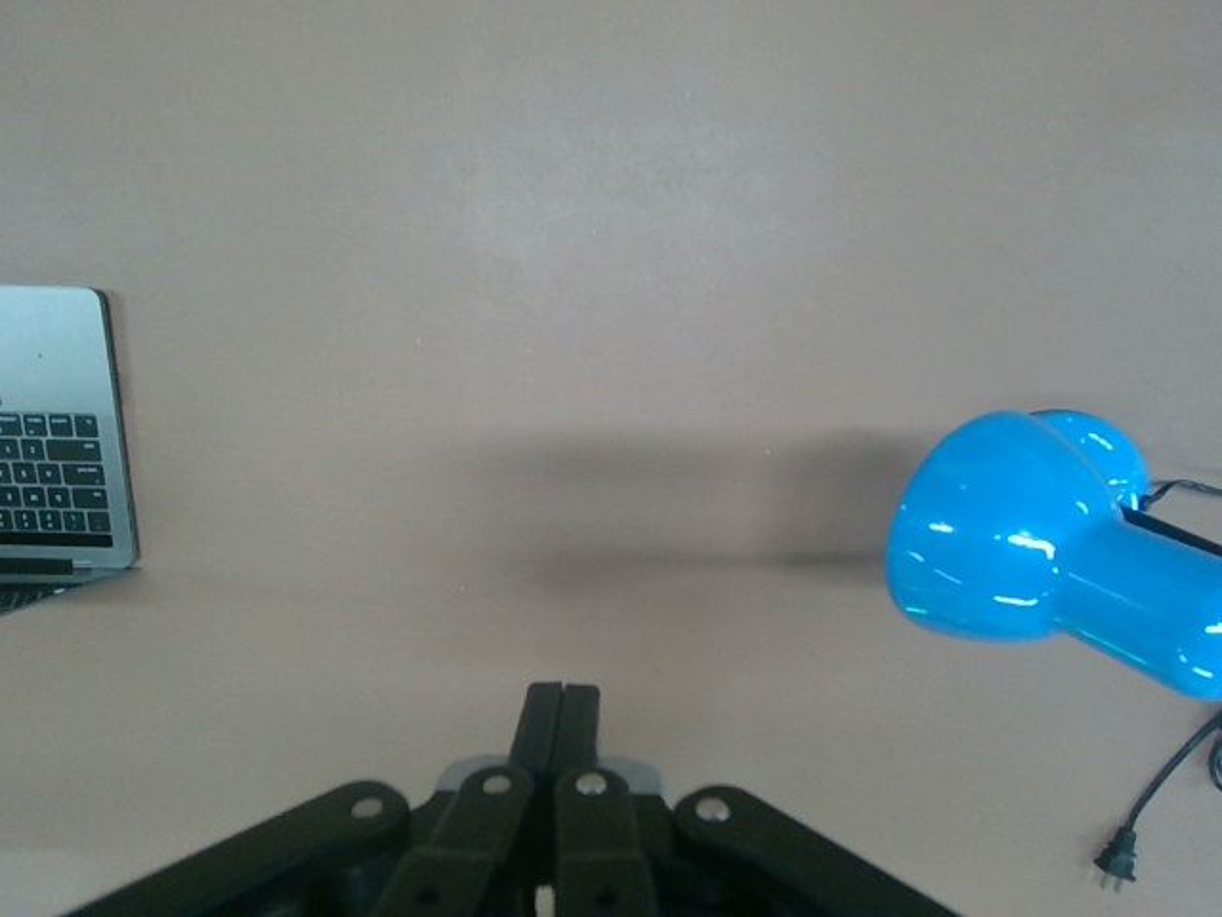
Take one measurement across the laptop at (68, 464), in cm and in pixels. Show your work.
Actual span ≈ 23.0 cm
Edge pixels: (68, 289), (68, 589)
Span in pixels = 589 - 289 = 300 px
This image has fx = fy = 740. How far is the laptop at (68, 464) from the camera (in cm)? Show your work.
Depth = focal length * actual span / span in pixels = 740 * 23.0 / 300 = 56.7 cm
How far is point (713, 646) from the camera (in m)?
0.584
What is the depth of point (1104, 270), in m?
0.520
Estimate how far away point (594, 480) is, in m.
0.557
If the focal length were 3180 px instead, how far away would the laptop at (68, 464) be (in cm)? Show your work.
Depth = focal length * actual span / span in pixels = 3180 * 23.0 / 300 = 243.8 cm
